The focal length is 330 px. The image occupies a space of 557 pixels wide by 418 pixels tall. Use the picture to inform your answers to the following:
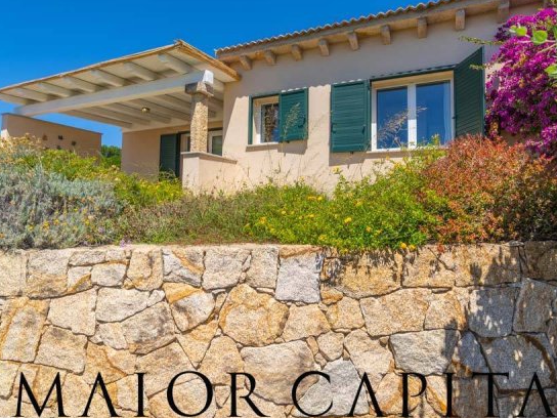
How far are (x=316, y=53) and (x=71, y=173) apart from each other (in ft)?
15.9

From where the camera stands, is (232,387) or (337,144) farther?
(337,144)

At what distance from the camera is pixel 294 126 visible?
6.57 meters

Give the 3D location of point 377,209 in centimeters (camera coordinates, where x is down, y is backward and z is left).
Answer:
(0, -302, -92)

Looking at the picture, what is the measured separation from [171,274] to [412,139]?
15.3 ft

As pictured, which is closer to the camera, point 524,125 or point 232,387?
point 232,387

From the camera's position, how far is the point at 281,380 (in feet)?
9.84

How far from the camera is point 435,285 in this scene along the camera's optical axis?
274cm

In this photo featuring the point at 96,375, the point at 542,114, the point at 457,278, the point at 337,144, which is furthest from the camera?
the point at 337,144

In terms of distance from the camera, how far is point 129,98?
754 cm

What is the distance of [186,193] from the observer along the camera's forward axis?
17.8 ft

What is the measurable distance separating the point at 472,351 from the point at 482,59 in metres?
4.47

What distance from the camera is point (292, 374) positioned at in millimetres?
2979

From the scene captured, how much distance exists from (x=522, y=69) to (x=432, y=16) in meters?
1.72

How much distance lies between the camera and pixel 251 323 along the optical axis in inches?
120

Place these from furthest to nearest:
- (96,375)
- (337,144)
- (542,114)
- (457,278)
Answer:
(337,144) → (542,114) → (96,375) → (457,278)

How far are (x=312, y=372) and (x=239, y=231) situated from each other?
167 cm

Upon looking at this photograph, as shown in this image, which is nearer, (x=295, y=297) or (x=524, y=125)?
(x=295, y=297)

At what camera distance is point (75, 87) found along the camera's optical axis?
8.02 metres

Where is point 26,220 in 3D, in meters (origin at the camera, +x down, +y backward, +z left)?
(0.11, -3.82, 2.69)

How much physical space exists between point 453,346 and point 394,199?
1349 mm

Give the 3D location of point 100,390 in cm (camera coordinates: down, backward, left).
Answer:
(166, -333, 162)

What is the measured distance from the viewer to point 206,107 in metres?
6.72
